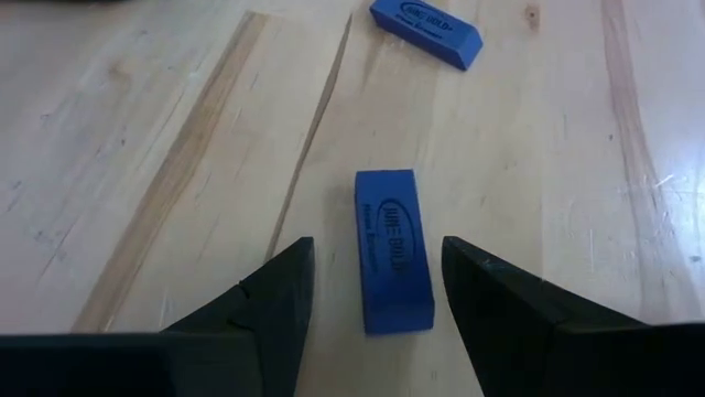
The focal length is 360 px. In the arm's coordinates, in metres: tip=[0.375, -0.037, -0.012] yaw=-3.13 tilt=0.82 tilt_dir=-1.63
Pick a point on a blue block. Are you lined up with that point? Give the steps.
Blue block: at (393, 248)
Going straight down, the gripper lands at: (384, 257)
Error right in the picture ~ 0.002 m
Error up in the picture ~ 0.002 m
Picture right, in the arm's axes = (cos(yaw), sin(yaw)) = (cos(-3.13), sin(-3.13)) = (-1.000, -0.012)
Picture up, in the arm's axes = (-sin(yaw), cos(yaw)) = (0.012, -1.000)
Move = error right * picture right + error up * picture up = 0.002 * (-1.000, -0.012) + 0.002 * (0.012, -1.000) = (-0.002, -0.002) m
New position = tip + move = (0.375, -0.037) + (-0.002, -0.002) = (0.373, -0.039) m
Length of the move = sqrt((-0.002)**2 + (-0.002)**2) = 0.003 m
Lined up (within 0.02 m)? 0.003 < 0.02, so yes
